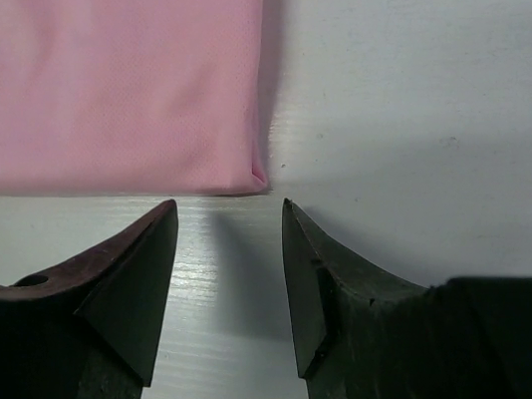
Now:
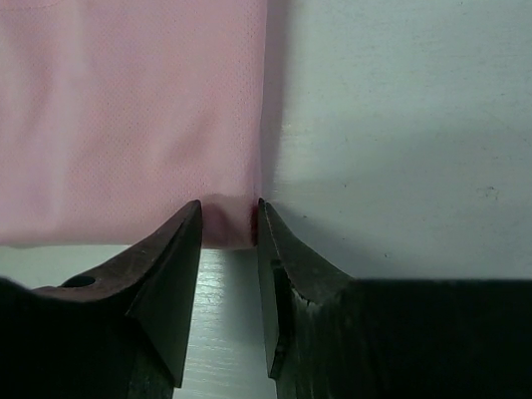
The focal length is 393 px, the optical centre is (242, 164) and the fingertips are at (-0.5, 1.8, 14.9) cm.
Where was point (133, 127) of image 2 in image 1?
[136, 80]
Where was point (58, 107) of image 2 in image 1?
[62, 63]
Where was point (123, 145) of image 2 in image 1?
[126, 97]
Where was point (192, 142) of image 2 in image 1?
[193, 93]
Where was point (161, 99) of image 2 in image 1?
[161, 55]
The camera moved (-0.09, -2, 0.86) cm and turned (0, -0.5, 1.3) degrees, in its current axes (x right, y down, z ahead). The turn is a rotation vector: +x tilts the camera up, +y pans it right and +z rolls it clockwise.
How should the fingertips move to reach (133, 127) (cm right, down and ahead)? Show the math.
Same point in image 1: (136, 80)
Lens distortion: small
With the camera's turn undone = (136, 80) rotated by (0, 0.5, -1.3) degrees = (138, 83)
Parallax in y = 83 - 127 = -44 px
Pixels from centre = 83 - 164 = -81 px
Depth = (focal length * move down - pixels from centre * move ahead) / parallax = (393 * (-2) - (-81) * 0.86) / (-44) = (-786 - (-69.66)) / (-44) = -716.34 / (-44) = 16.3 cm
Right of the camera = (x - centre x) * depth / focal length = (133 - 242) * 16.3 / 393 = -4.5 cm
Down from the camera = (y - centre y) * depth / focal length = (127 - 164) * 16.3 / 393 = -1.5 cm
Offset = (right, down, depth) - fingertips = (-4.5, -1.5, 16.3) - (-0.5, 1.8, 14.9) = (-4.0, -3.3, 1.4) cm
Between the fingers? no
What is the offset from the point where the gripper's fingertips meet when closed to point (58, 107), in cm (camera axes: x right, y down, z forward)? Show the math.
Same point in image 1: (62, 63)
Lens distortion: small
With the camera's turn undone = (62, 63) rotated by (0, 0.5, -1.3) degrees = (64, 67)
Parallax in y = 67 - 107 = -40 px
Pixels from centre = 67 - 164 = -97 px
Depth = (focal length * move down - pixels from centre * move ahead) / parallax = (393 * (-2) - (-97) * 0.86) / (-40) = (-786 - (-83.42)) / (-40) = -702.58 / (-40) = 17.6 cm
Right of the camera = (x - centre x) * depth / focal length = (58 - 242) * 17.6 / 393 = -8.2 cm
Down from the camera = (y - centre y) * depth / focal length = (107 - 164) * 17.6 / 393 = -2.6 cm
Offset = (right, down, depth) - fingertips = (-8.2, -2.6, 17.6) - (-0.5, 1.8, 14.9) = (-7.7, -4.4, 2.7) cm
Between the fingers? no
